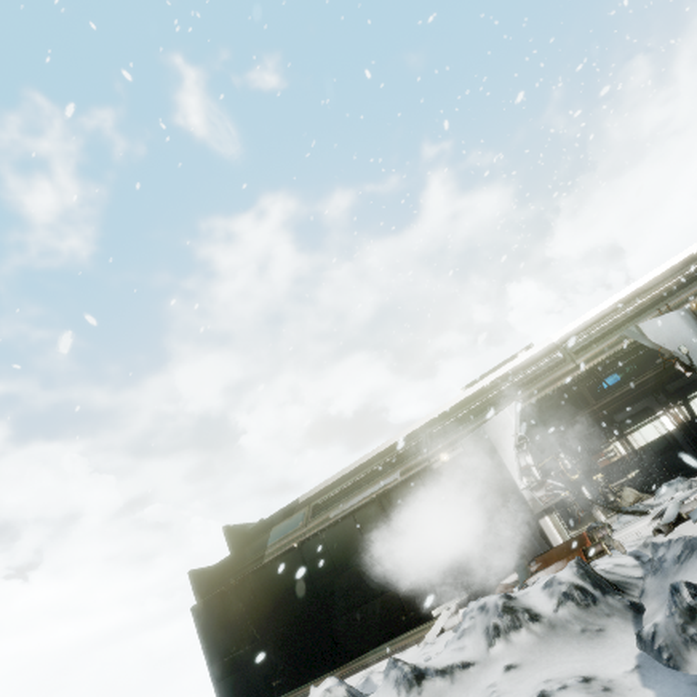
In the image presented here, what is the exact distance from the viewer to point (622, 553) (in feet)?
23.2

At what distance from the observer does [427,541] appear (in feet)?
33.1

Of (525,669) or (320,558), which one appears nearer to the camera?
(525,669)

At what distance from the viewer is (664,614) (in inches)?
172

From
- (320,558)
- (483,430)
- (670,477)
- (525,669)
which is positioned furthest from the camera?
(670,477)

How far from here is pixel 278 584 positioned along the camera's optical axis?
11479mm

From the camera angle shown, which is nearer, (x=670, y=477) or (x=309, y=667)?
(x=309, y=667)

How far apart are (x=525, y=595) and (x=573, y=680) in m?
1.65

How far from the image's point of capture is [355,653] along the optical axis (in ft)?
33.5

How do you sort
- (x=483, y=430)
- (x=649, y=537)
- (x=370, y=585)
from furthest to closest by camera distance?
(x=370, y=585) > (x=483, y=430) > (x=649, y=537)

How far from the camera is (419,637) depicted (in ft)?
29.5

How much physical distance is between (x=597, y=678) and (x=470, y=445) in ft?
19.2

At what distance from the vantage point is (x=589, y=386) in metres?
15.4

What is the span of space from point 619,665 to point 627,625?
2.33ft

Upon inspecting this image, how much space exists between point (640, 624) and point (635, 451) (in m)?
12.7

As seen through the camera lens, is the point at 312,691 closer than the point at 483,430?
Yes

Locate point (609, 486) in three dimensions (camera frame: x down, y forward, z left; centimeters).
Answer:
(420, 1469, -780)

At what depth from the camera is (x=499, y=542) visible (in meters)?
9.59

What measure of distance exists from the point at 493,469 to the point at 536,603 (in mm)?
4084

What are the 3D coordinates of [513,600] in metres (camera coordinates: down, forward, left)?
(2.97, 5.70, -1.94)

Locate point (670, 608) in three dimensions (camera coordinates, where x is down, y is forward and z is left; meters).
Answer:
(2.35, 4.32, -2.89)

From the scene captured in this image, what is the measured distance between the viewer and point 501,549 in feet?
31.3

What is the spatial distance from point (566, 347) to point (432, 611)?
19.6 feet
